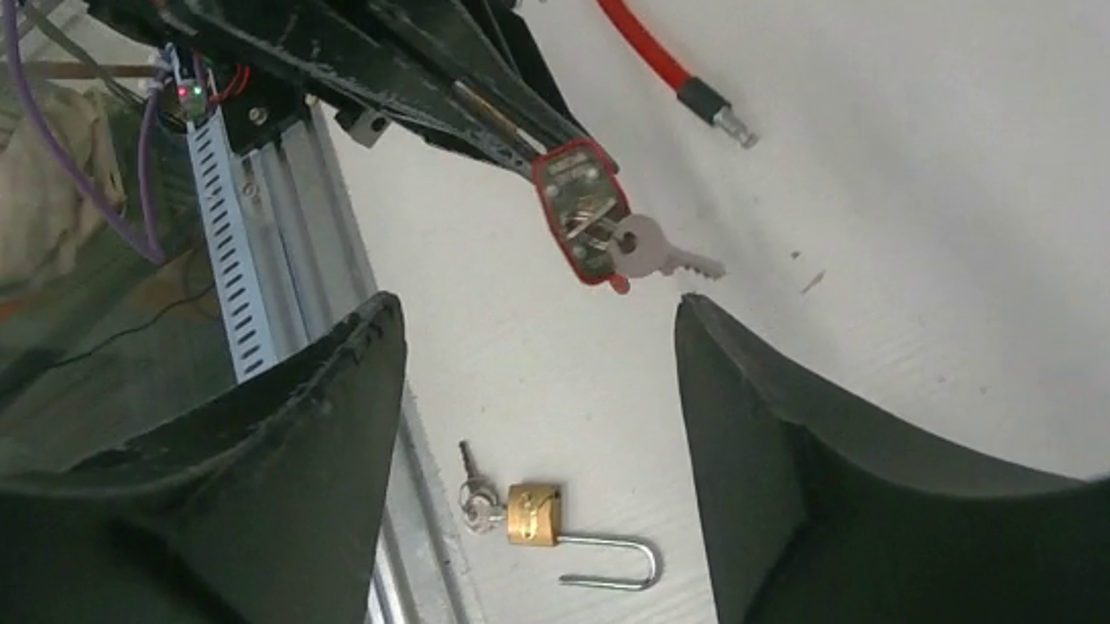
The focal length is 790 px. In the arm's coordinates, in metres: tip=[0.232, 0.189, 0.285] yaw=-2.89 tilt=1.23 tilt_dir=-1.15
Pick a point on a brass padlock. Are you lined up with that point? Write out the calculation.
Brass padlock: pixel (531, 503)
Going straight down, the gripper lands at: (777, 406)
Gap right in the image ≈ -0.126 m
Gap up in the image ≈ -0.045 m
Image right, in the arm's axes = (cos(yaw), sin(yaw)) = (cos(-2.89), sin(-2.89)) = (-0.969, -0.249)
Image up, in the arm's axes = (-sin(yaw), cos(yaw)) = (0.249, -0.969)
Move = gap right × image right + gap up × image up = -0.126 × (-0.969, -0.249) + (-0.045) × (0.249, -0.969) = (0.111, 0.075) m
Goal = tip + move = (0.232, 0.189) + (0.111, 0.075) = (0.343, 0.264) m
Length of the move = √(0.111² + 0.075²) = 0.134 m
Lined up (within 0.02 m)? 0.134 ≥ 0.02, so no
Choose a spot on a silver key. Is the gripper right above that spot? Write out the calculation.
Silver key: pixel (643, 251)
Going straight down, the gripper lands at: (777, 406)
Gap right in the image ≈ 0.011 m (measured parallel to the ground, though from here the point appears left of the landing spot)
Gap up in the image ≈ 0.018 m
Image right, in the arm's axes = (cos(yaw), sin(yaw)) = (cos(-2.89), sin(-2.89)) = (-0.969, -0.249)
Image up, in the arm's axes = (-sin(yaw), cos(yaw)) = (0.249, -0.969)
Move = gap right × image right + gap up × image up = 0.011 × (-0.969, -0.249) + 0.018 × (0.249, -0.969) = (-0.006, -0.020) m
Goal = tip + move = (0.232, 0.189) + (-0.006, -0.020) = (0.226, 0.169) m
Length of the move = √((-0.006)² + (-0.020)²) = 0.021 m
Lined up (within 0.02 m)? 0.021 ≥ 0.02, so no
